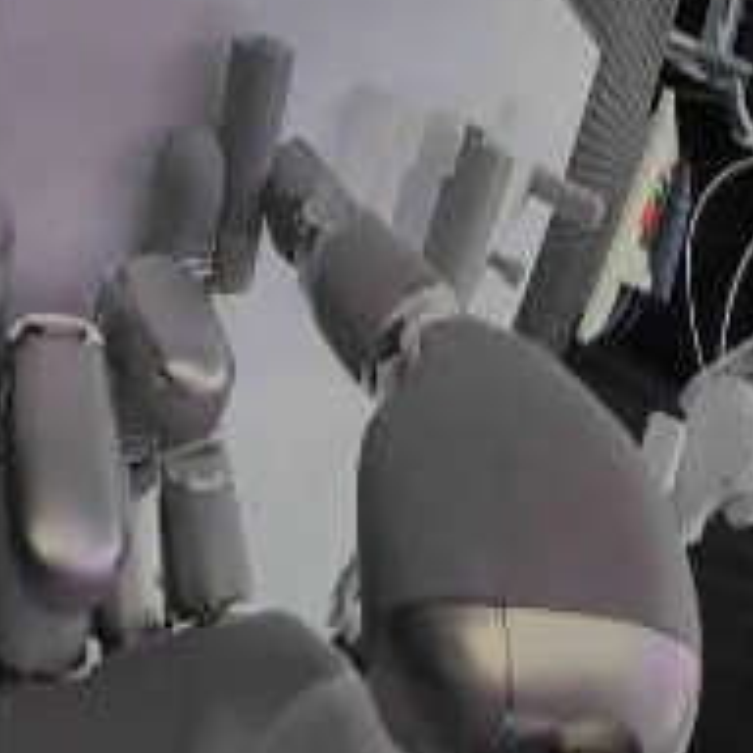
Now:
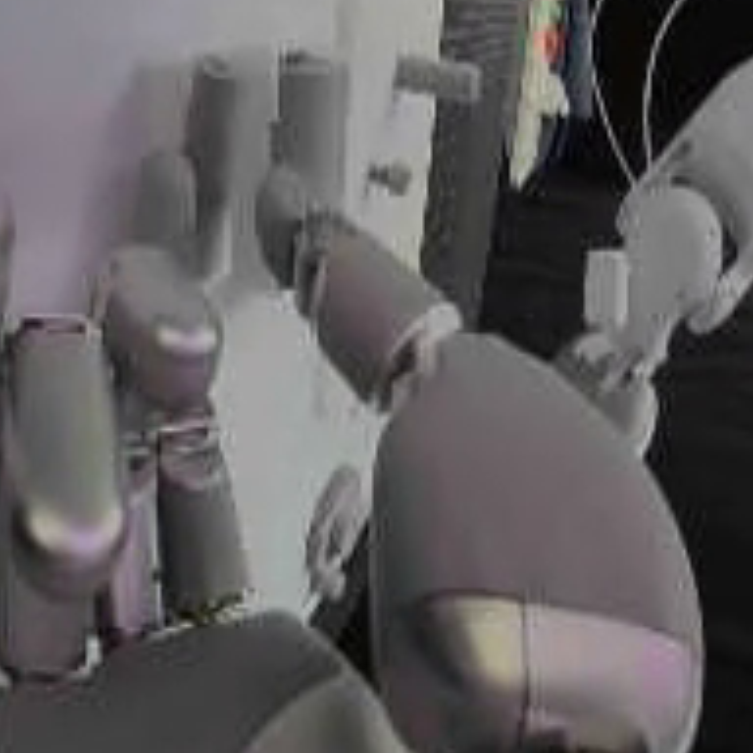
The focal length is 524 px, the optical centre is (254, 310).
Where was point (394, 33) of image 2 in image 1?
[533, 141]
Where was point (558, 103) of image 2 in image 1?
[640, 278]
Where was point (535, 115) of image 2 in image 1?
[614, 281]
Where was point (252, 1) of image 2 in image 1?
[446, 58]
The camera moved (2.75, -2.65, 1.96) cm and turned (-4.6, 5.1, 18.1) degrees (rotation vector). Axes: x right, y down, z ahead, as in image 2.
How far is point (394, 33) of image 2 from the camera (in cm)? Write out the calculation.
Same point in image 1: (533, 141)
Lens distortion: too large to triangulate
Estimated depth ≈ 25.3 cm
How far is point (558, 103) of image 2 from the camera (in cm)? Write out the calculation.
Same point in image 1: (640, 278)
Lens distortion: too large to triangulate
Estimated depth ≈ 137.6 cm
